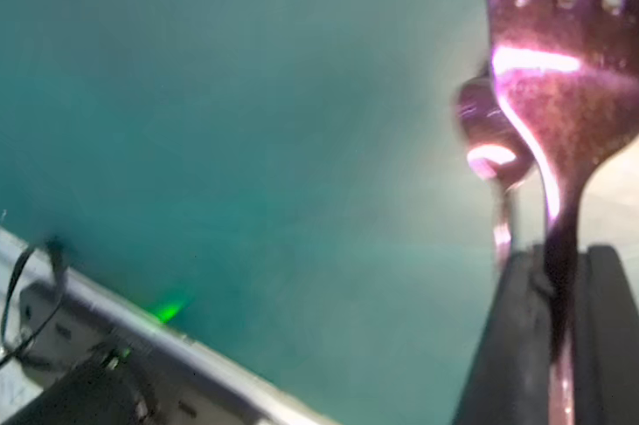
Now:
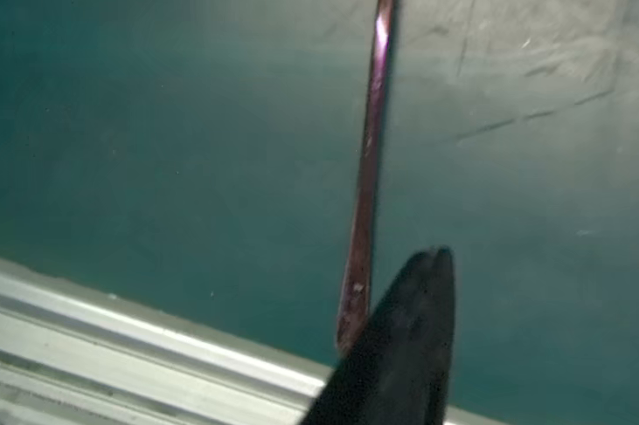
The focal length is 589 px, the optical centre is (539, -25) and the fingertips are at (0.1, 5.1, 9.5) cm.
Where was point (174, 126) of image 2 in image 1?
[386, 302]
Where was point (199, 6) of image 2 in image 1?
[402, 221]
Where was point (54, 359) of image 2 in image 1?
out of view
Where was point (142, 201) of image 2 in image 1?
[368, 358]
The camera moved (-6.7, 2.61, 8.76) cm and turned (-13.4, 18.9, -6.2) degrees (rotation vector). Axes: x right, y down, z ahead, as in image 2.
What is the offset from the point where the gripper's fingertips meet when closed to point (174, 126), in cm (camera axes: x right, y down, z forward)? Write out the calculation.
Same point in image 1: (386, 302)
Lens distortion: small
Without the rotation = (386, 302) rotated by (13.4, -18.9, 6.2) degrees = (147, 146)
Parallax in x = 147 - 174 = -27 px
Pixels from centre = 147 - 539 = -392 px
Depth = (focal length * move right - pixels from centre * move ahead) / parallax = (589 * (-6.7) - (-392) * 8.76) / (-27) = (-3946.3 - (-3433.92)) / (-27) = -512.38 / (-27) = 19.0 cm
Right of the camera ~ -11.8 cm
Down from the camera ~ 4.5 cm
Offset = (right, down, depth) - fingertips = (-11.8, 4.5, 19.0) - (0.1, 5.1, 9.5) = (-11.9, -0.6, 9.5) cm
Between the fingers? no
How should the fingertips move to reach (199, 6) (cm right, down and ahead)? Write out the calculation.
Same point in image 1: (402, 221)
Lens distortion: small, but non-square pixels can throw off triangulation
Estimated depth ~ 18.3 cm
Right of the camera = (x - centre x) * depth / focal length = (199 - 539) * 18.3 / 589 = -10.6 cm
Down from the camera = (y - centre y) * depth / focal length = (6 - (-25)) * 18.3 / 589 = 1.0 cm
Offset = (right, down, depth) - fingertips = (-10.6, 1.0, 18.3) - (0.1, 5.1, 9.5) = (-10.7, -4.1, 8.8) cm
Between the fingers? no
